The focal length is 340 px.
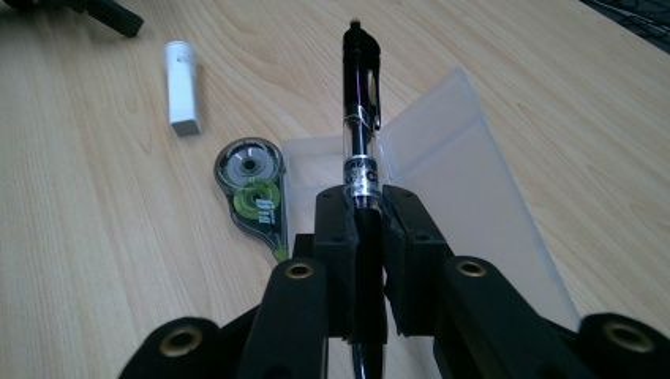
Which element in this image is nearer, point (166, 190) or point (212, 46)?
point (166, 190)

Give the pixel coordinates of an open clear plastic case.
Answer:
(465, 166)

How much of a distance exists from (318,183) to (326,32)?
180 mm

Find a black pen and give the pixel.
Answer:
[359, 101]

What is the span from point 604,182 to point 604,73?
13.4 centimetres

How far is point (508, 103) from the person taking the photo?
301 millimetres

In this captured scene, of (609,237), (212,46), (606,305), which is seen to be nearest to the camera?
(606,305)

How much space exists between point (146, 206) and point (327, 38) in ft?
0.749

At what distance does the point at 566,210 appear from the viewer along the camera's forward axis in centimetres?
24.7

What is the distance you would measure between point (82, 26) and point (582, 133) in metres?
0.480

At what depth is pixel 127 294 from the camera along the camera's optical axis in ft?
0.684

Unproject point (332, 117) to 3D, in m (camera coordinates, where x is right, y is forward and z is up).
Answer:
(-0.001, 0.287, 0.060)

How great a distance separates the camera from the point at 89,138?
27.0cm

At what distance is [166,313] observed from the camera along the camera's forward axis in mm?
203

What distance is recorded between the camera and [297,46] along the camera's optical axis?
334mm

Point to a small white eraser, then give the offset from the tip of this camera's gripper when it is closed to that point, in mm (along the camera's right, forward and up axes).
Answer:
(184,87), offset (-128, 159, 87)

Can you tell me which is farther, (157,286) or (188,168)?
(188,168)

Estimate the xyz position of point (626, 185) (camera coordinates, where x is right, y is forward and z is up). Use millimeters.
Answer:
(223, 261, 3)

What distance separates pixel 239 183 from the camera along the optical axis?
0.236 meters

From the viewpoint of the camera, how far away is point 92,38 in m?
0.334
